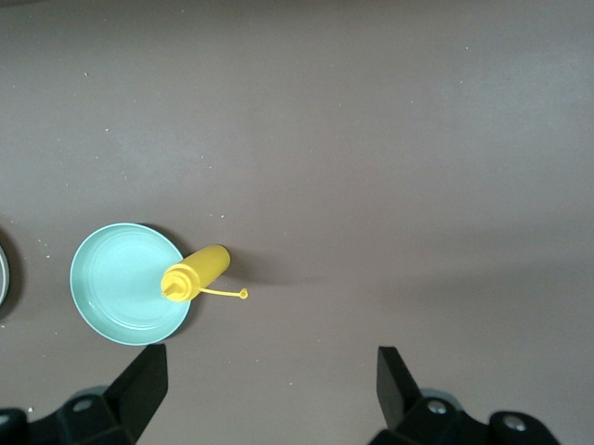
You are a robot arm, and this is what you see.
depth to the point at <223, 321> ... 582 millimeters
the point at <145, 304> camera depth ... 582 millimeters
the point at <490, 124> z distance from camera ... 510 millimeters
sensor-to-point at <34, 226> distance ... 587 millimeters
